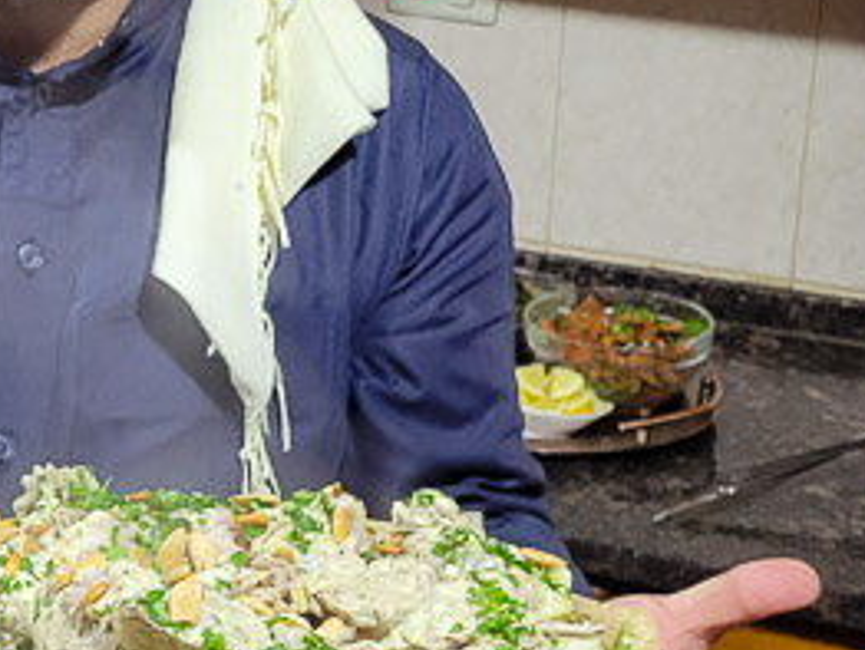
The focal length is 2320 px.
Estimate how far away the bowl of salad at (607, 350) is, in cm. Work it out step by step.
Endpoints: (523, 333), (711, 358)
Real size: about 20.7 cm
Apparent size = sqrt((711 - 523)^2 + (358 - 333)^2) = 190 px
Distance = focal length * real size / apparent size = 2320 * 20.7 / 190 = 252.8 cm
